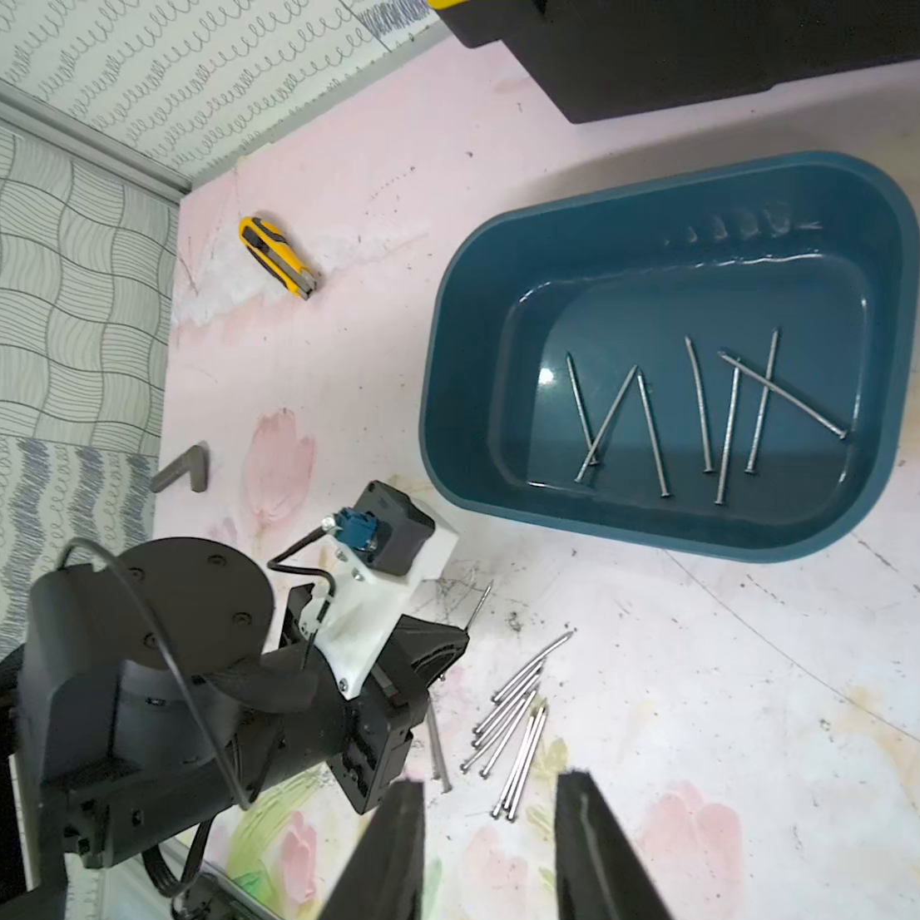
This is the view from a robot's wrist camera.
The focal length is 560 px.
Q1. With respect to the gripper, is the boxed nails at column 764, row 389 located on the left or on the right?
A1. Right for the boxed nails at column 764, row 389.

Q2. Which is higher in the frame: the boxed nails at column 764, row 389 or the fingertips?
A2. The boxed nails at column 764, row 389 is higher in the frame.

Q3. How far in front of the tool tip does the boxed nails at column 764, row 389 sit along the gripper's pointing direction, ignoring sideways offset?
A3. About 22.2 cm.

